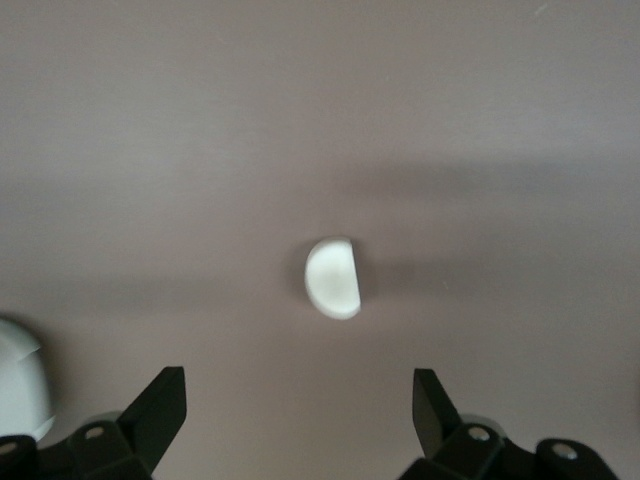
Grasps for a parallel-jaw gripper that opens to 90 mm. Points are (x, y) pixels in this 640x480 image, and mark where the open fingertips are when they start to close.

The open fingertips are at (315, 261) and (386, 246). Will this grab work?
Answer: No

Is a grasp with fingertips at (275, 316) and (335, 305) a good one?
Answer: No

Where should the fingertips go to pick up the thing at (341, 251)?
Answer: [[295, 281], [366, 268]]

